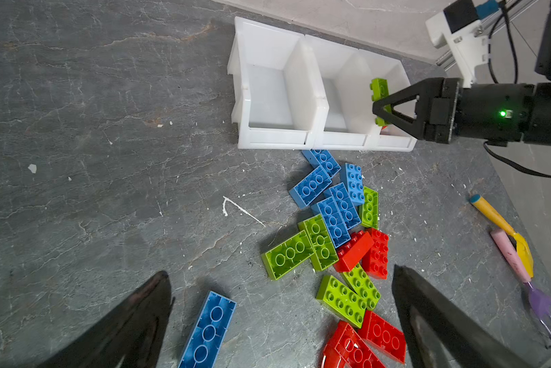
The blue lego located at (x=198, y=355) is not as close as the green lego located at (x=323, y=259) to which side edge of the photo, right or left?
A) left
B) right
B
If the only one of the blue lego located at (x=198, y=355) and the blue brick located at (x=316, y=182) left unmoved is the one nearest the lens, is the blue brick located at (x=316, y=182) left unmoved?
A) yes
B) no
B
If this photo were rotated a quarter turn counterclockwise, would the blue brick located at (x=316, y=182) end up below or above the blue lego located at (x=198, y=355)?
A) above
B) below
A
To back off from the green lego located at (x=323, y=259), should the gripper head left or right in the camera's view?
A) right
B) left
B
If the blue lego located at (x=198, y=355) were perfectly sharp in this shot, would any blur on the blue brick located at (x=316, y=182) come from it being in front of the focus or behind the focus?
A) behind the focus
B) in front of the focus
A
